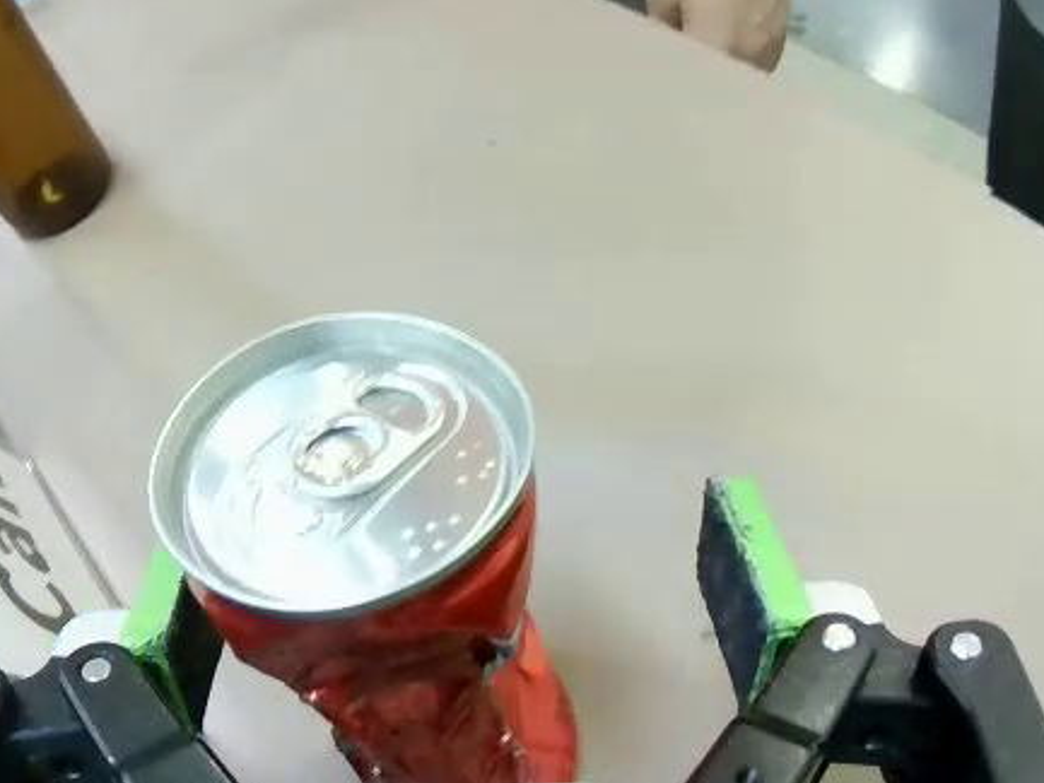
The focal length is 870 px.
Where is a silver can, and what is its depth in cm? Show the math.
Pixel: (350, 456)
Edge pixels: (153, 464), (531, 464)
Apparent size = 531 − 153 = 378 px
True size ≈ 5.0 cm
Depth = focal length × true size ÷ apparent size = 870 × 5.0 ÷ 378 = 11.5 cm
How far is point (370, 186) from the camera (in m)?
0.323
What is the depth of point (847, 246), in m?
0.261
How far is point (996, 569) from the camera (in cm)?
18.7
